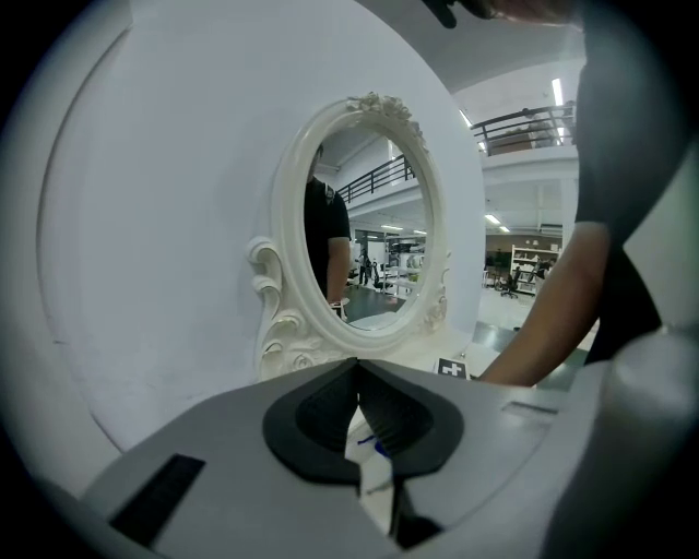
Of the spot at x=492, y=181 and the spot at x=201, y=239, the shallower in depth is the spot at x=201, y=239.
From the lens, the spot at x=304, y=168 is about 255 millimeters away.
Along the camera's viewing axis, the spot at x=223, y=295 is 256 millimeters out.
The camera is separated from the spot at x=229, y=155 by 217 millimeters.
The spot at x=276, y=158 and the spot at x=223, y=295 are 278 millimeters apart.
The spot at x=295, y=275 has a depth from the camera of 276 millimeters.
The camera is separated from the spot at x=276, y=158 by 261 millimeters.
